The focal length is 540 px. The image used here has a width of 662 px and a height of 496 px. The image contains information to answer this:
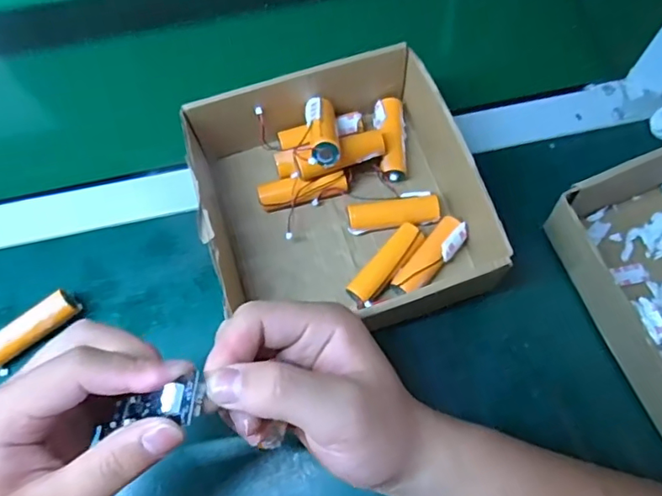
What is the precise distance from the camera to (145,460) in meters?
0.23

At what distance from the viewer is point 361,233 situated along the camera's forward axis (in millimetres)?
430

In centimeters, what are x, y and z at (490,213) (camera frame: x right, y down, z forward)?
(11.0, -2.4, 36.8)

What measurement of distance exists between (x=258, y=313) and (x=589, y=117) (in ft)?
1.19

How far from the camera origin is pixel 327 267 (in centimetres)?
42.7

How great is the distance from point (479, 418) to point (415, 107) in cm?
25.2

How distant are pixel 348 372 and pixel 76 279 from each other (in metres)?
0.28

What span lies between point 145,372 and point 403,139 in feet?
0.96

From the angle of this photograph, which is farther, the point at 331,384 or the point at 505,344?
the point at 505,344

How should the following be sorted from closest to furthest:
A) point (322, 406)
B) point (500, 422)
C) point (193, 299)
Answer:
point (322, 406) → point (500, 422) → point (193, 299)

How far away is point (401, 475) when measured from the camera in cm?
26.4

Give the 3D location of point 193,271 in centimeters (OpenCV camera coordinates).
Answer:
(-10.9, 1.8, 43.3)

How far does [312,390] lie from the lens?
0.23m

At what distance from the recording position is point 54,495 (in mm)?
228

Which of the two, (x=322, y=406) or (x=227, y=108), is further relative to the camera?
(x=227, y=108)

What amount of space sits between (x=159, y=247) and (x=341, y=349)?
0.23m

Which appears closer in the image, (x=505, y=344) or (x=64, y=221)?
(x=505, y=344)

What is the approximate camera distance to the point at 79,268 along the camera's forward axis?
0.44 meters

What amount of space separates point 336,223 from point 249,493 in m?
0.21

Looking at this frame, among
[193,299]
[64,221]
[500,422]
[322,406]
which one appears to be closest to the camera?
[322,406]

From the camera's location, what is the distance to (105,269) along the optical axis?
1.436ft

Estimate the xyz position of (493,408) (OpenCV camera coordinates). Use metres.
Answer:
(0.118, 0.116, 0.388)

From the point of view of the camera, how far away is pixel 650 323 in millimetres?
326
